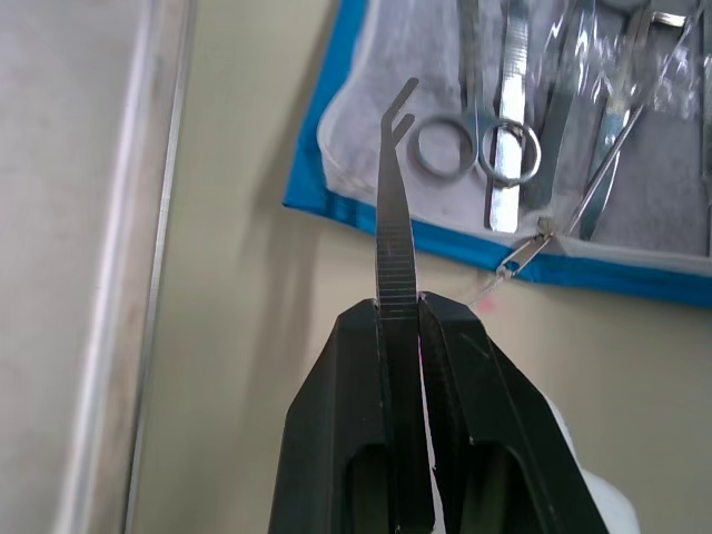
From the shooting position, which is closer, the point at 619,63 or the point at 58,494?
the point at 58,494

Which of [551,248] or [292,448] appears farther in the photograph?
[551,248]

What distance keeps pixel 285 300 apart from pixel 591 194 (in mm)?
122

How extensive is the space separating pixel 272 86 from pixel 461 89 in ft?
0.251

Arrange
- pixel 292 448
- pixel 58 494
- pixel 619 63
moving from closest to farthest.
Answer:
pixel 292 448
pixel 58 494
pixel 619 63

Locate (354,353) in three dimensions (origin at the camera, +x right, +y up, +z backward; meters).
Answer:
(-0.001, -0.015, -0.073)

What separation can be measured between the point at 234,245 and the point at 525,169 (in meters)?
0.114

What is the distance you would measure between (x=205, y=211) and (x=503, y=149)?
11.6 centimetres

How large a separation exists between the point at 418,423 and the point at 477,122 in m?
0.129

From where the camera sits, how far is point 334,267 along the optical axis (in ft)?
0.523

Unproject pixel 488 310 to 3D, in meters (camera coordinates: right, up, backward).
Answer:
(0.046, -0.017, -0.156)

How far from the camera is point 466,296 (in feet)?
0.514

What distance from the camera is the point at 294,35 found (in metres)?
0.185

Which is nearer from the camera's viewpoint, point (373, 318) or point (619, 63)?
point (373, 318)

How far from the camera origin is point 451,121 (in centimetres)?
16.8

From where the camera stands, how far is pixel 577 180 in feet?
0.546

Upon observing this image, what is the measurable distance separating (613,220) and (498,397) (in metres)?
0.129

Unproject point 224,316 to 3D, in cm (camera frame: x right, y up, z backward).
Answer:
(-4.8, -1.9, -15.5)

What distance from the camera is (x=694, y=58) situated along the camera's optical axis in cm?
18.1

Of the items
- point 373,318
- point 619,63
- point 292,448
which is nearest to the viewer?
point 292,448

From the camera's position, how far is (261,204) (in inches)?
6.52

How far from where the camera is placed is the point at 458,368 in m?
0.068

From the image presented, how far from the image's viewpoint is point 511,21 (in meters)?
0.182
